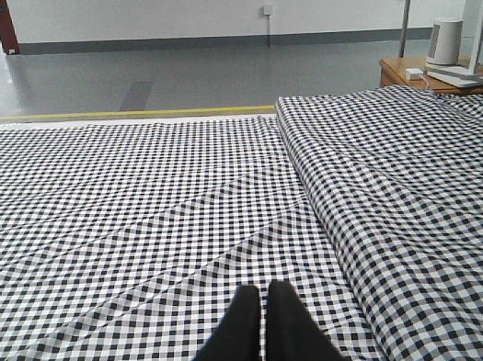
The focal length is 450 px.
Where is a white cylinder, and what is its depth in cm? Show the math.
Position in the image: (446, 34)
Edge pixels: (430, 39), (460, 43)
Apparent size = √((460 - 430)² + (43 - 39)²) = 30 px
True size ≈ 12.1 cm
Depth = focal length × true size / apparent size = 450 × 12.1 / 30 = 181.5 cm
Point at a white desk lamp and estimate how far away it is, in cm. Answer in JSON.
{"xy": [456, 75], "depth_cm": 179.7}
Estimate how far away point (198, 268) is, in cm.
83.3
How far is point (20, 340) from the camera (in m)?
0.69
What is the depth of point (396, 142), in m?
1.09
